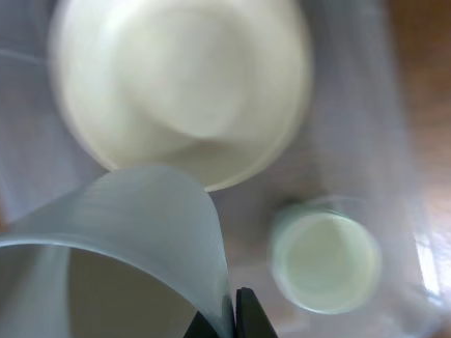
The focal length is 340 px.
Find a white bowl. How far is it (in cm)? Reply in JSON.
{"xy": [181, 73], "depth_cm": 31.8}
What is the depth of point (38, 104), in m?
0.34
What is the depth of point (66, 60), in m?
0.27
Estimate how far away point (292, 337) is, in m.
0.39
